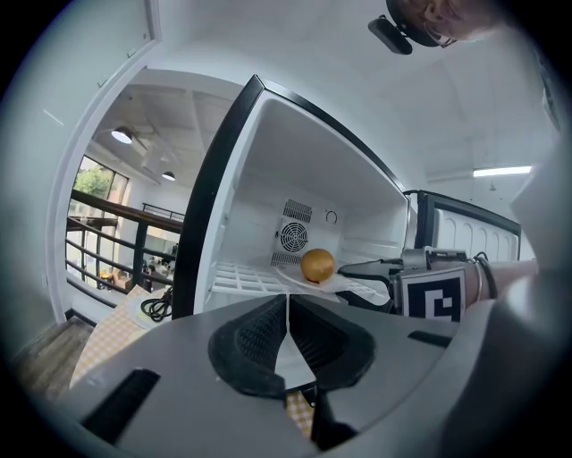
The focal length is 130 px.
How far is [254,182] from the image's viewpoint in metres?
0.322

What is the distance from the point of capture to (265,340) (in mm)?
75

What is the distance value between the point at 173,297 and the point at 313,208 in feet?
1.231

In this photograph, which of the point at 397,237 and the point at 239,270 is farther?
the point at 397,237

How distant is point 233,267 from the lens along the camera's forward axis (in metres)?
0.243

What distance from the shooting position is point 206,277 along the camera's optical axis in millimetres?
105

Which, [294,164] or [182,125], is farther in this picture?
[182,125]

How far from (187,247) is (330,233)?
401mm

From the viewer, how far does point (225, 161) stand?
10.8cm

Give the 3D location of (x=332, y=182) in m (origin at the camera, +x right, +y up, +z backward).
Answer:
(0.106, 0.108, -0.295)

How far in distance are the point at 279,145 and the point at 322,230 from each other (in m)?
0.283

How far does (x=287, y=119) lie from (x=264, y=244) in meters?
0.272

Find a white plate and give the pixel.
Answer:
[349, 287]

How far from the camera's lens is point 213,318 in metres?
0.064

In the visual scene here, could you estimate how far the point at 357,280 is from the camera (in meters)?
0.343

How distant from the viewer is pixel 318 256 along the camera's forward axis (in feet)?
0.826

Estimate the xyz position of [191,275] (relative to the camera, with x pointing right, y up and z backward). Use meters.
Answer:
(-0.083, -0.041, -0.099)

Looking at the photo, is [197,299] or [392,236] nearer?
[197,299]
